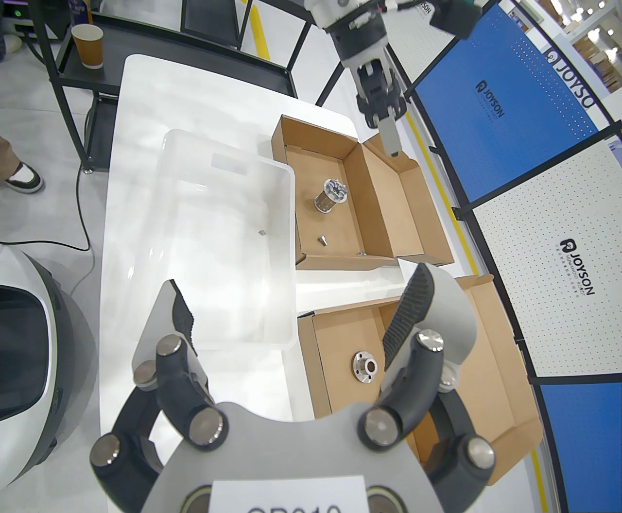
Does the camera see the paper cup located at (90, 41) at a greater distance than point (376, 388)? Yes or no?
yes
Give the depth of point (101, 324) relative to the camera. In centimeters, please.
28.3cm
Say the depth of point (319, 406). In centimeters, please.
33.7cm
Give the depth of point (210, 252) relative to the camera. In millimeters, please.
379mm
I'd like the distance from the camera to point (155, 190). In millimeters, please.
344mm
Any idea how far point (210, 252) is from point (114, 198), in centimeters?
15.8cm
